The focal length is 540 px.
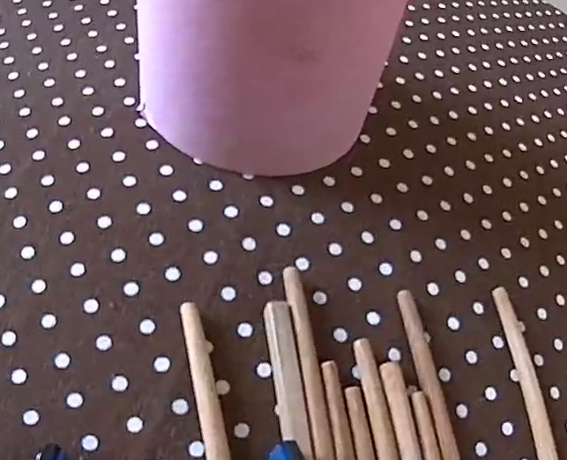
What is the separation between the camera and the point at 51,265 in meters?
0.140

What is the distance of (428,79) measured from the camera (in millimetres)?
221

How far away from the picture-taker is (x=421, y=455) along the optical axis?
0.419ft

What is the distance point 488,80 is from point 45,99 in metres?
0.189

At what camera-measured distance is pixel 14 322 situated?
12.8cm

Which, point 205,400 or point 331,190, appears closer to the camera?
point 205,400

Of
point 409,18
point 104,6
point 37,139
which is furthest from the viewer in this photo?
point 409,18

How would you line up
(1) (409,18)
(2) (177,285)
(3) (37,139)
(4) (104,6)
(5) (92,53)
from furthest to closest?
(1) (409,18) > (4) (104,6) > (5) (92,53) > (3) (37,139) > (2) (177,285)

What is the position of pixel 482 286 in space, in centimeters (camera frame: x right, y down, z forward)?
(6.4, 1.6, 16.5)

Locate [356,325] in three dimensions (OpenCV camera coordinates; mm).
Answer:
(21, 26, 148)

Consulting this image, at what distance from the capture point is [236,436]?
12.3 cm

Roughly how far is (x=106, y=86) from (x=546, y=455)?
187mm

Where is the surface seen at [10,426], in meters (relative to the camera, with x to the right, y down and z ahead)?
(-0.065, 0.047, 0.113)

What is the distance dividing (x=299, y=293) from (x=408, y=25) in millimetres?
163

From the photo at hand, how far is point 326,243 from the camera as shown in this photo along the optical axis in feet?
0.529

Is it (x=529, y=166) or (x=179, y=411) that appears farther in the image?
(x=529, y=166)

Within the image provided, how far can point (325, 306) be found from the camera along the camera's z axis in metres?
0.149

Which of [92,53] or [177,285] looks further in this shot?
[92,53]

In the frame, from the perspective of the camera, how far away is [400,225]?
6.76 inches

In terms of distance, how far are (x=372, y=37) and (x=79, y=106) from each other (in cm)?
10.2

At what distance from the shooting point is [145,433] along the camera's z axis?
119 millimetres

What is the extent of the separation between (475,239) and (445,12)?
0.485 ft

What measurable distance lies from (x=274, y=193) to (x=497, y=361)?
0.085m
